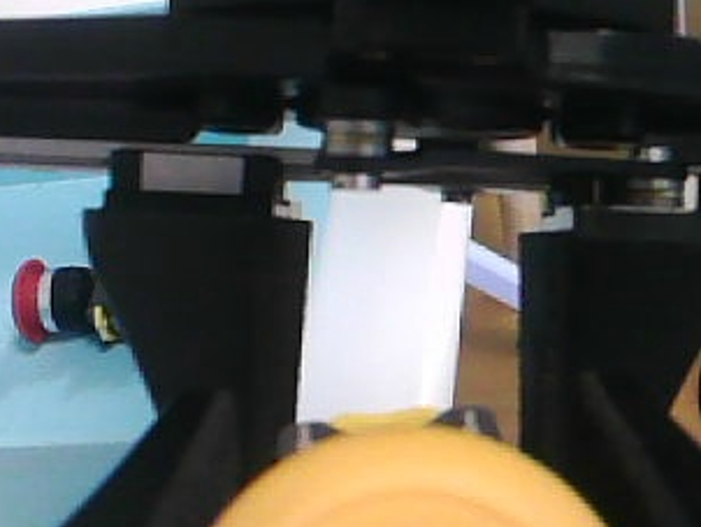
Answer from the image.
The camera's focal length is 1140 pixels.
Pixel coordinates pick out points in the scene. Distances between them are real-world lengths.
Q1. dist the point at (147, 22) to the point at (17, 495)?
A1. roughly 0.309 m

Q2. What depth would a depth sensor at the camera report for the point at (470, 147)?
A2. Somewhere near 0.154 m.

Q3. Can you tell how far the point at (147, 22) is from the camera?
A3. Looks like 0.134 m.

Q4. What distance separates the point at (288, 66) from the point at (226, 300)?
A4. roughly 0.035 m

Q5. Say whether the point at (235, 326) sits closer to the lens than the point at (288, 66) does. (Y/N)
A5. N.

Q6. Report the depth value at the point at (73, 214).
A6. Approximately 0.600 m.

